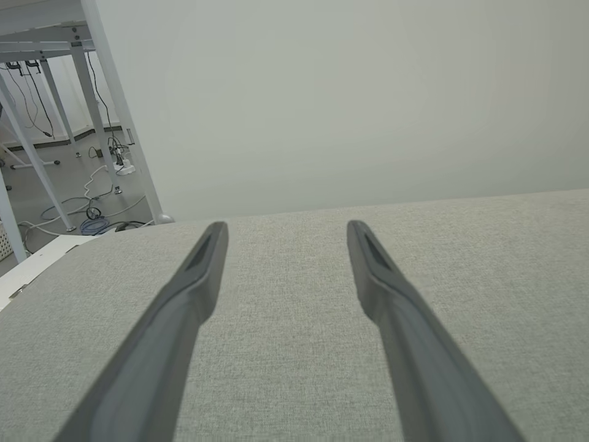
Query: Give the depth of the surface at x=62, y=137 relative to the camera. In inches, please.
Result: 96.5 in
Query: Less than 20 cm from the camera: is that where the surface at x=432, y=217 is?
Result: no
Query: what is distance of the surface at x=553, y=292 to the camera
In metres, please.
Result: 0.267 m
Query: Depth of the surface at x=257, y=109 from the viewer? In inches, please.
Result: 23.1 in
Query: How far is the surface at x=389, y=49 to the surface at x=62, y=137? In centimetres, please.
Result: 297.0 cm
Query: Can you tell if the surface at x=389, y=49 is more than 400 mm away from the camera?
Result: yes
